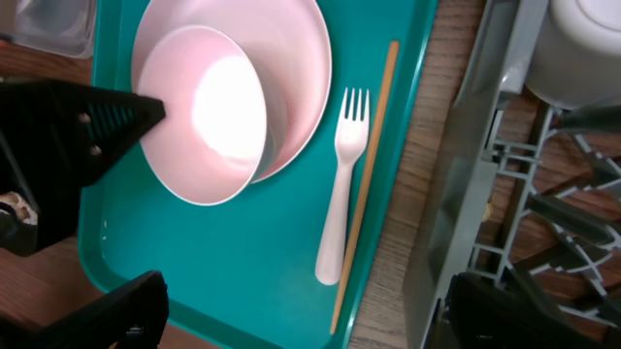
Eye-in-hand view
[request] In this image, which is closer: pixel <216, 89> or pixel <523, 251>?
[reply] pixel <523, 251>
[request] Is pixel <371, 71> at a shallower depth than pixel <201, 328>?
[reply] yes
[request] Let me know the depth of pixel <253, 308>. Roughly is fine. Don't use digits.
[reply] twenty-nine centimetres
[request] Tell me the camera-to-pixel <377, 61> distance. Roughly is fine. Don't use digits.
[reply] twenty-three centimetres
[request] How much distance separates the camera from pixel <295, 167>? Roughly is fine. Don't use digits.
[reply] twenty-six centimetres
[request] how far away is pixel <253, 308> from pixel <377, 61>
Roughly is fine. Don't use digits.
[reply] twenty-four centimetres
